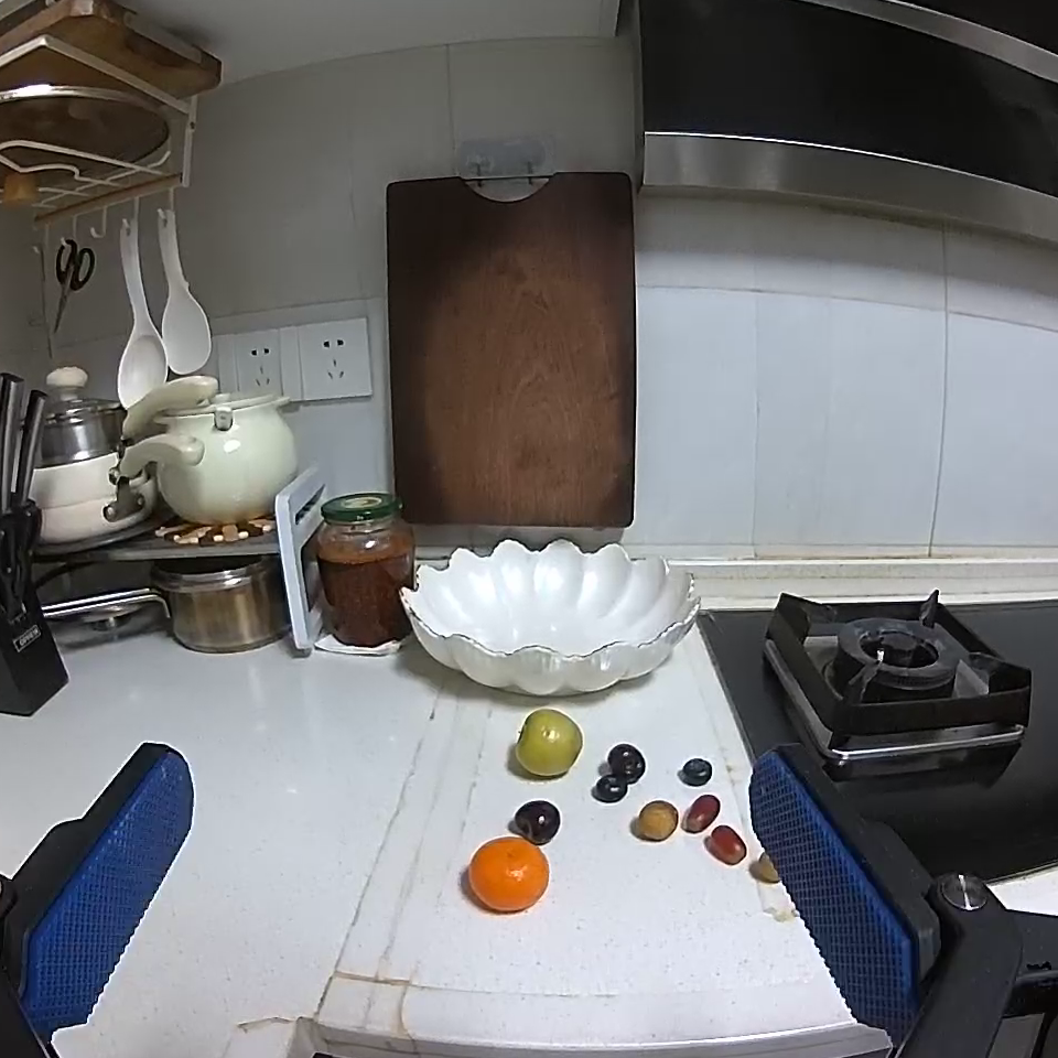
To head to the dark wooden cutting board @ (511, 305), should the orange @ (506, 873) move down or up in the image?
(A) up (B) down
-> (A) up
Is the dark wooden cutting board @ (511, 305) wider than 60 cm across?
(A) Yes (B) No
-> (B) No
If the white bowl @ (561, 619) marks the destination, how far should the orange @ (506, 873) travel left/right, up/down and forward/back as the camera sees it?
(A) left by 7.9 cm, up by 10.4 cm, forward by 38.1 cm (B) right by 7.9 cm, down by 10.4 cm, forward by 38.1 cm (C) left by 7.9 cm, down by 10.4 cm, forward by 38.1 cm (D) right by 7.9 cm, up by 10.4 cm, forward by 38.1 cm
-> (D) right by 7.9 cm, up by 10.4 cm, forward by 38.1 cm
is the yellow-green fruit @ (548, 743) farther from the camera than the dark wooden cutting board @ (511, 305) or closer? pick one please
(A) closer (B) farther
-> (A) closer
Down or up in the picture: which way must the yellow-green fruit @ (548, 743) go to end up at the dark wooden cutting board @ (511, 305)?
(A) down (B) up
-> (B) up
